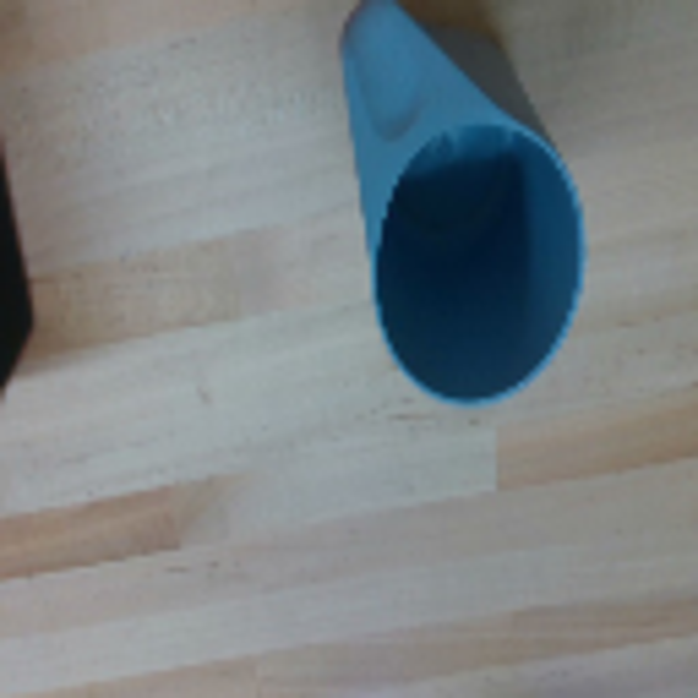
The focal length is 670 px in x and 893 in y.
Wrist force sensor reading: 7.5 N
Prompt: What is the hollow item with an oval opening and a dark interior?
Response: A blue cup-like container

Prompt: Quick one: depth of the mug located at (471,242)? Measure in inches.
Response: 14 in

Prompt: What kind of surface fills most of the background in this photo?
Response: Light striped wood

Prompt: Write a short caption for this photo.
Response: Blue container on a wooden surface

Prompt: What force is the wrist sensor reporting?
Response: 7.5 N

